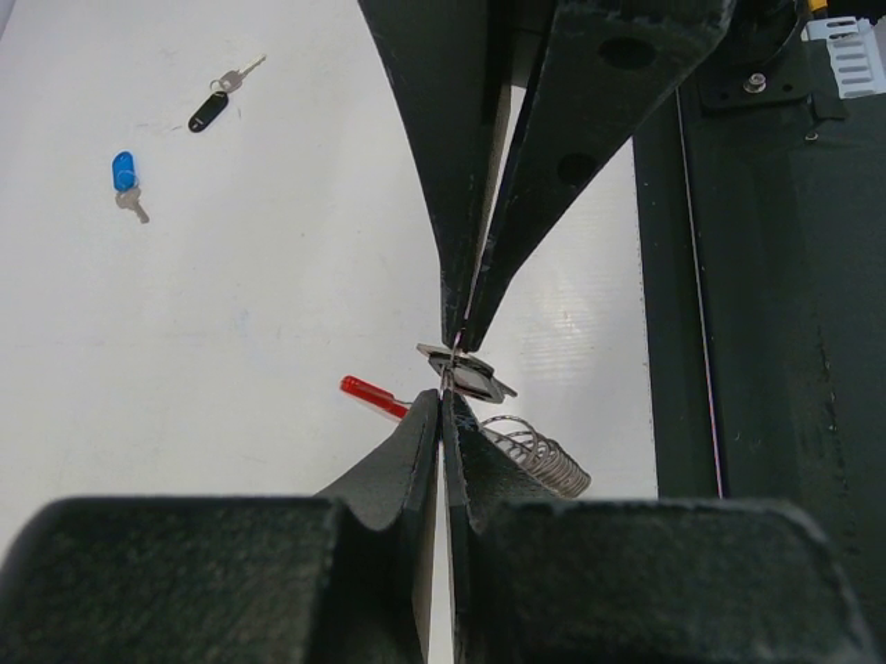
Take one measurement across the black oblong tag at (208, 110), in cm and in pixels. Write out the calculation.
True span ≈ 4.8 cm
Edge pixels: (190, 129), (226, 93)
Apparent span = √((226 − 190)² + (129 − 93)²) = 51 px
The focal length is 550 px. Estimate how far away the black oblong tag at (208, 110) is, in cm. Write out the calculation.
Distance from the camera = focal length × true span / apparent span = 550 × 4.8 / 51 = 51.8 cm
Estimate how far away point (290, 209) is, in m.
0.45
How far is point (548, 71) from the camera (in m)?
0.09
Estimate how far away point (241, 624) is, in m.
0.03
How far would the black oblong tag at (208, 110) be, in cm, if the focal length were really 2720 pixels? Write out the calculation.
Distance from the camera = focal length × true span / apparent span = 2720 × 4.8 / 51 = 256.0 cm
